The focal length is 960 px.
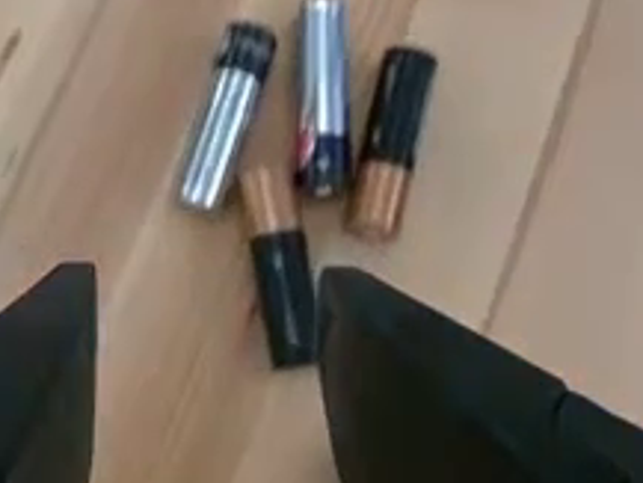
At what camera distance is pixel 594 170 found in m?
0.269

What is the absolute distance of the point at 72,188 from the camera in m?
0.234

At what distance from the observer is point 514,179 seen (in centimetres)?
26.4

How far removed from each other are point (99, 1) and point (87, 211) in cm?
5.7

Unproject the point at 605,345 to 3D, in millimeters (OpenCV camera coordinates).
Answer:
(68, 25, 262)

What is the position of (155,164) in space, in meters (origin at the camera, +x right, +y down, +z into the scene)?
(-0.042, -0.019, 0.240)

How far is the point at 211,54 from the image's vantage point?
0.817 ft

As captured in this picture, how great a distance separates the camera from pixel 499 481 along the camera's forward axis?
0.070 m

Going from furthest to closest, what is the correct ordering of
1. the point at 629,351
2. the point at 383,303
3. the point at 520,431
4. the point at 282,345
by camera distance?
the point at 629,351
the point at 282,345
the point at 383,303
the point at 520,431

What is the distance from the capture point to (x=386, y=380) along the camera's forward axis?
87mm

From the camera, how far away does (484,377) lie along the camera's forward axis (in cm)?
8.2

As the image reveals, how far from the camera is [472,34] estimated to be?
0.268 m

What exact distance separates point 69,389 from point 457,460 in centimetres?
3.2

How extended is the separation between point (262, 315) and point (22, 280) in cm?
6.0

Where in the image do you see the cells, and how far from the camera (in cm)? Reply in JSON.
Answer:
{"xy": [306, 149], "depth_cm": 24.0}

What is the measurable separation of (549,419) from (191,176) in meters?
0.167

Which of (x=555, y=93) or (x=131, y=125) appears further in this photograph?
(x=555, y=93)

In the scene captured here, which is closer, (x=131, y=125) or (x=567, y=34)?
(x=131, y=125)
